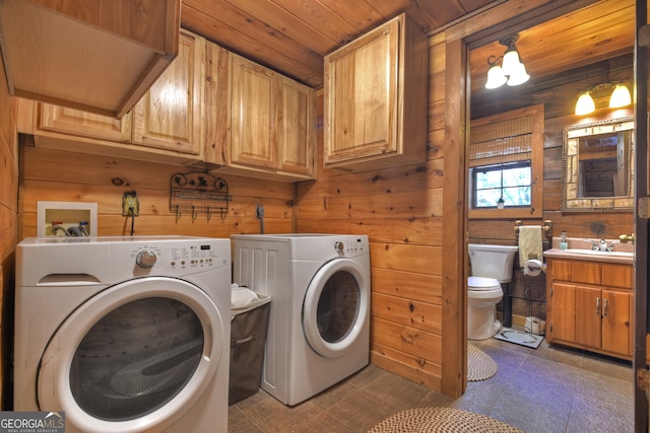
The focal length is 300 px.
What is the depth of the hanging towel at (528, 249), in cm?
256.4
